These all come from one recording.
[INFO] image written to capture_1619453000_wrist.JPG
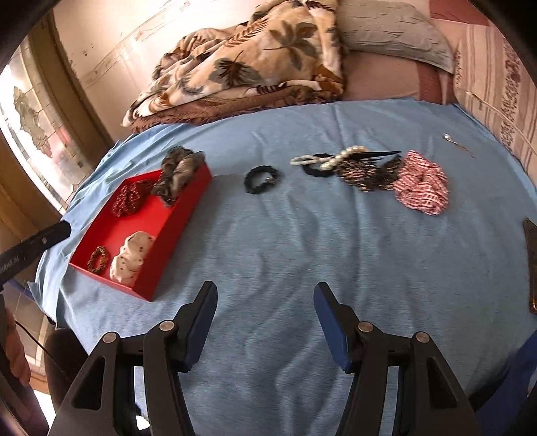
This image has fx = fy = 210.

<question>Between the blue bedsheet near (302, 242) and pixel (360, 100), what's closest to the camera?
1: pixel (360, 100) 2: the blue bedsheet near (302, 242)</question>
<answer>2</answer>
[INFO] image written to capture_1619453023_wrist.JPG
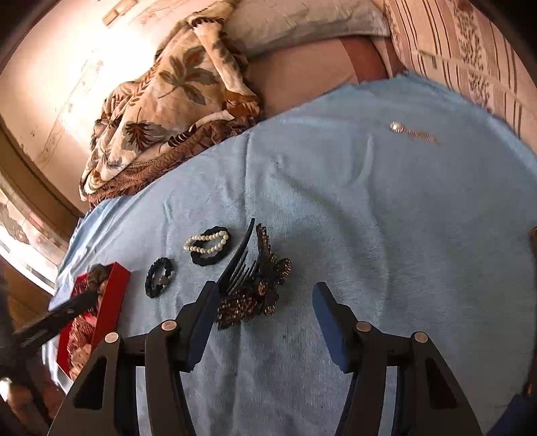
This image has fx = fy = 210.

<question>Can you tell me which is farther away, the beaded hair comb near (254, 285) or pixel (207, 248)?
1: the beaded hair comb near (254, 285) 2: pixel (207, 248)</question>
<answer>2</answer>
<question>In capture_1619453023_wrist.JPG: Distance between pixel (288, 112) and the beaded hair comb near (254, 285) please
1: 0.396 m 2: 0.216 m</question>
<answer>1</answer>
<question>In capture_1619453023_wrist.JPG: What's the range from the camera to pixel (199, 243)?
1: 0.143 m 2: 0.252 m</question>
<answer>2</answer>
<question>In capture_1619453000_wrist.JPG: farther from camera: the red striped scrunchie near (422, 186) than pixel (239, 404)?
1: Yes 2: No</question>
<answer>1</answer>
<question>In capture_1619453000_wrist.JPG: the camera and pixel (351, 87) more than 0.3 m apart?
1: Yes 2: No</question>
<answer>1</answer>
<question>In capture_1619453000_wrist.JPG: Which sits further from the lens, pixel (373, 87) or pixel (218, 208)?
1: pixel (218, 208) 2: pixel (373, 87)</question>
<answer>2</answer>
